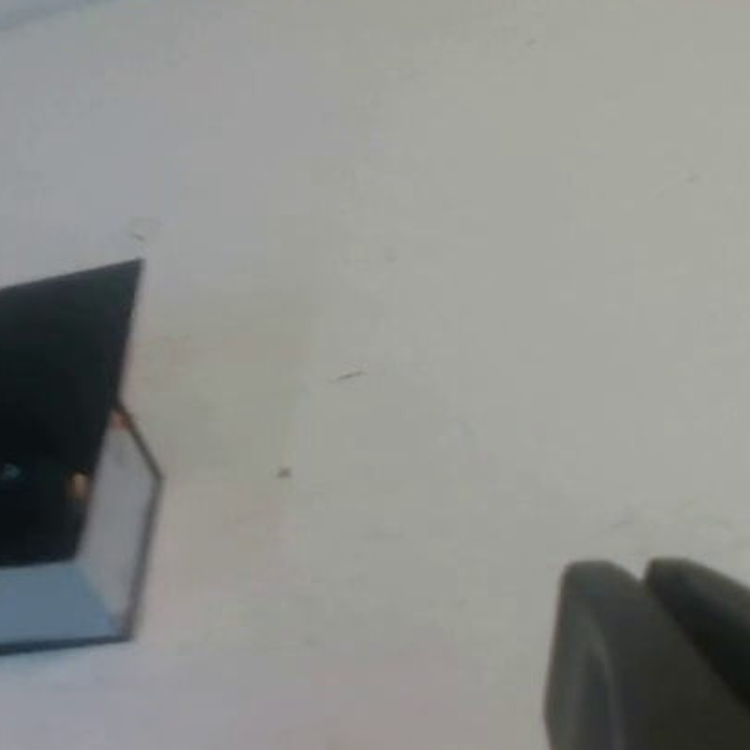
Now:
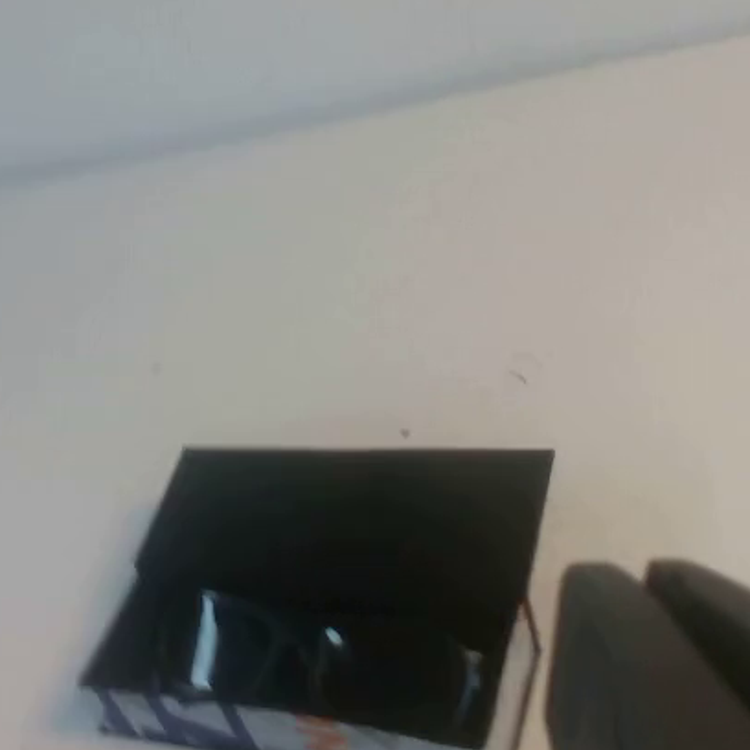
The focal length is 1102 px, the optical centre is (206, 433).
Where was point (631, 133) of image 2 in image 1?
[243, 20]
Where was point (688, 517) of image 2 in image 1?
[309, 321]
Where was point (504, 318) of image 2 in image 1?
[129, 195]
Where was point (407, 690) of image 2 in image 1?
out of view
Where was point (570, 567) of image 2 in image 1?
[197, 394]
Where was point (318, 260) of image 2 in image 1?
out of view
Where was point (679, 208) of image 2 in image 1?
[289, 69]
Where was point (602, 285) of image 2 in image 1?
[220, 146]
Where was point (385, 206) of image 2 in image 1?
[12, 128]
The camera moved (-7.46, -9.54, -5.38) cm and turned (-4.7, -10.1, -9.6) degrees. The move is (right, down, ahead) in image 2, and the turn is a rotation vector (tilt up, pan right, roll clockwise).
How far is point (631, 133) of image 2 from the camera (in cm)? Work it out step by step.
Match in image 1: (243, 20)
Lens distortion: small
With the camera's turn undone = (243, 20) rotated by (4.7, 10.1, 9.6) degrees = (526, -70)
Disparity in y = -70 - 133 = -203 px
Pixels from centre = -70 - 433 = -503 px
Depth = (focal length * move down - pixels from centre * move ahead) / disparity = (1102 * (-9.54) - (-503) * (-5.38)) / (-203) = (-10513.08 - 2706.14) / (-203) = -13219.22 / (-203) = 65.1 cm
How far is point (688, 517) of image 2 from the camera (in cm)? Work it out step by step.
Match in image 1: (309, 321)
Lens distortion: small
With the camera's turn undone = (309, 321) rotated by (4.7, 10.1, 9.6) degrees = (538, 260)
Disparity in y = 260 - 517 = -257 px
Pixels from centre = 260 - 433 = -173 px
Depth = (focal length * move down - pixels from centre * move ahead) / disparity = (1102 * (-9.54) - (-173) * (-5.38)) / (-257) = (-10513.08 - 930.74) / (-257) = -11443.82 / (-257) = 44.5 cm
